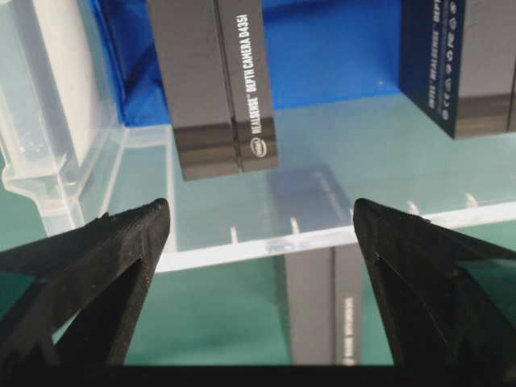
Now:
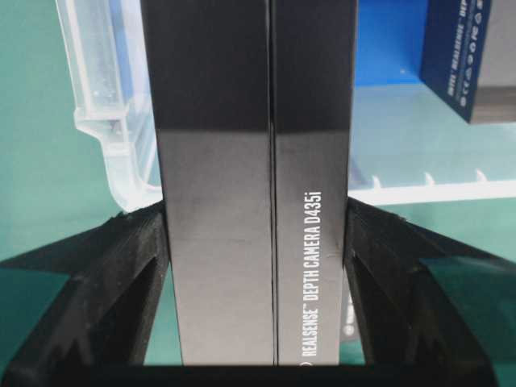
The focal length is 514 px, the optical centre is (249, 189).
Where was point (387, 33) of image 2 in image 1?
[359, 44]
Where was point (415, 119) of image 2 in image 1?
[396, 136]
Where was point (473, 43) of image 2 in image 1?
[450, 51]
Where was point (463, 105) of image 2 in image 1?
[445, 118]
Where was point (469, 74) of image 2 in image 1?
[449, 85]
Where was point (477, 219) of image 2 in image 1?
[477, 229]
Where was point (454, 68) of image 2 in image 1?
[433, 78]
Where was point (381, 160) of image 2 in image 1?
[359, 189]
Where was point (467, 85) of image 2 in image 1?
[447, 96]
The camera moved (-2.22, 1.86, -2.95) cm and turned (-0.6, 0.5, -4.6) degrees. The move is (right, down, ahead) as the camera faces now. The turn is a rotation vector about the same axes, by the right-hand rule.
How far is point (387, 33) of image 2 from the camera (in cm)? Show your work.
Match in image 1: (359, 44)
Lens distortion: small
With the camera's turn undone = (359, 44) rotated by (0.6, -0.5, 4.6) degrees = (366, 48)
Disparity in x = 366 - 387 = -21 px
Pixels from centre = 366 - 249 = 117 px
Depth = (focal length × move right - pixels from centre × move ahead) / disparity = (514 × (-2.22) - 117 × (-2.95)) / (-21) = (-1141.08 - (-345.15)) / (-21) = -795.93 / (-21) = 37.9 cm
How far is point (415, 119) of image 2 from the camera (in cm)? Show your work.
Match in image 1: (396, 136)
Lens distortion: small
With the camera's turn undone = (396, 136) rotated by (0.6, -0.5, 4.6) degrees = (395, 142)
Disparity in y = 142 - 119 = 23 px
Pixels from centre = 142 - 189 = -47 px
Depth = (focal length × move down - pixels from centre × move ahead) / disparity = (514 × 1.86 - (-47) × (-2.95)) / 23 = (956.04 - 138.65) / 23 = 817.39 / 23 = 35.5 cm
